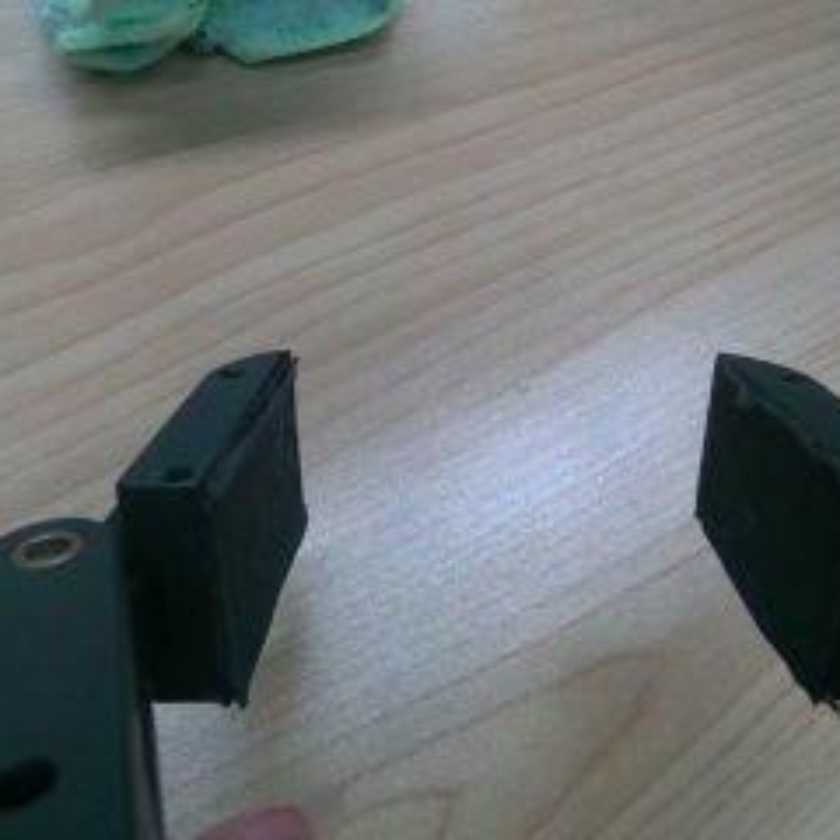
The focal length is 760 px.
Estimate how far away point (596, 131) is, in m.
0.19
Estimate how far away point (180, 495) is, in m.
0.07
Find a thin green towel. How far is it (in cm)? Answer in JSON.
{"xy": [117, 36], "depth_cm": 16.7}
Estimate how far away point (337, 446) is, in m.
0.14
